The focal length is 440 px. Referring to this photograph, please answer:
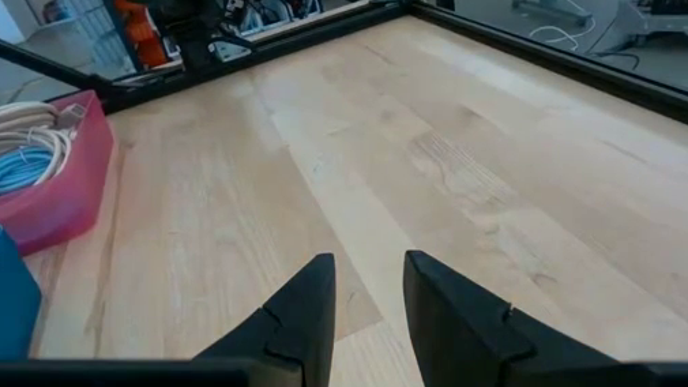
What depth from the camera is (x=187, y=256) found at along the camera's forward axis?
14.21 inches

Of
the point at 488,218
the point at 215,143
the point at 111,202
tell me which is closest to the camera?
the point at 488,218

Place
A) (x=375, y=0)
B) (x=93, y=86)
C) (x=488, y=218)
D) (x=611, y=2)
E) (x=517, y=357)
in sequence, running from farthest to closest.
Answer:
1. (x=611, y=2)
2. (x=375, y=0)
3. (x=93, y=86)
4. (x=488, y=218)
5. (x=517, y=357)

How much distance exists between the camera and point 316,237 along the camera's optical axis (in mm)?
348

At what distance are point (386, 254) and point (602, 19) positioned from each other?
3.154 m

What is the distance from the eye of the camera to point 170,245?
37.7 cm

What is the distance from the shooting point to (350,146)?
1.481ft

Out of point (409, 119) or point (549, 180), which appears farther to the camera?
point (409, 119)

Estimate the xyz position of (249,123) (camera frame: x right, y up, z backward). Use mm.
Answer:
(-119, 88, -546)

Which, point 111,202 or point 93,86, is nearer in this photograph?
point 111,202

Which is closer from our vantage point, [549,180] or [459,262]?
[459,262]

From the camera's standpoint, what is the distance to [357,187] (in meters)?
0.392

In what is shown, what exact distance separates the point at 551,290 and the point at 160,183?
15.33 inches

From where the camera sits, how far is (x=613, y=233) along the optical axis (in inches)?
11.60

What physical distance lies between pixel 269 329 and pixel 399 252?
0.260 metres

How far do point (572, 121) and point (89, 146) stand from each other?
0.500 meters

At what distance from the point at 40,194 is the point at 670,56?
272.4cm

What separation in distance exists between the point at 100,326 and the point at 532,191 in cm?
34.3

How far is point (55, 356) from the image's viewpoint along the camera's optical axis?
0.984ft

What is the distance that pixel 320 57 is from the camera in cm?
68.7

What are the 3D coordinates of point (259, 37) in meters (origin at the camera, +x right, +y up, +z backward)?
(-0.152, 0.280, -0.777)

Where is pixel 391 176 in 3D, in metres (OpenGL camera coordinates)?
(0.042, 0.015, -0.395)

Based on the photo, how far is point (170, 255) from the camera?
0.367 metres
